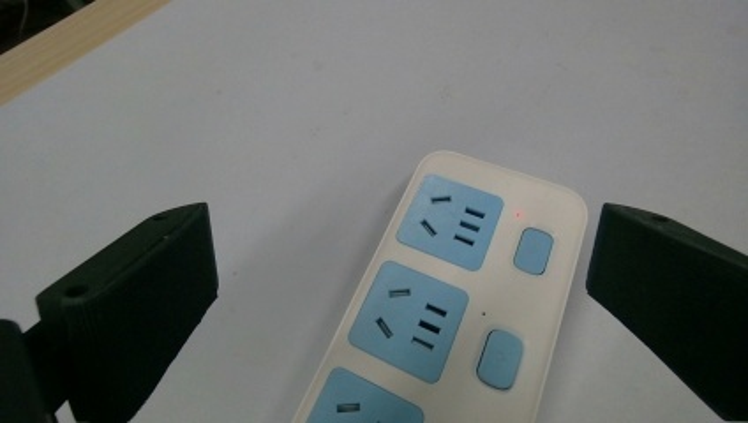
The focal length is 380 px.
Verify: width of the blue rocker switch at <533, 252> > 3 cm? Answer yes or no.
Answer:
No.
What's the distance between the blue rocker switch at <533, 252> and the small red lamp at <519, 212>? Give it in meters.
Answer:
approx 0.017 m
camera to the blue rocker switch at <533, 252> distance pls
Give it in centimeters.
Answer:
Looks like 14.3 cm.
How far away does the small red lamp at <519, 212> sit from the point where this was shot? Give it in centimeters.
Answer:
That's 15.1 cm.
